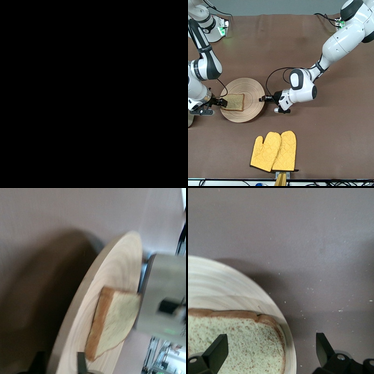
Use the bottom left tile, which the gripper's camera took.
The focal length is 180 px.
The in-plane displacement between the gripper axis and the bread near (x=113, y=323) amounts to 69 millimeters right and 22 millimeters up.
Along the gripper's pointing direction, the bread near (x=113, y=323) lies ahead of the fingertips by 100 millimeters.
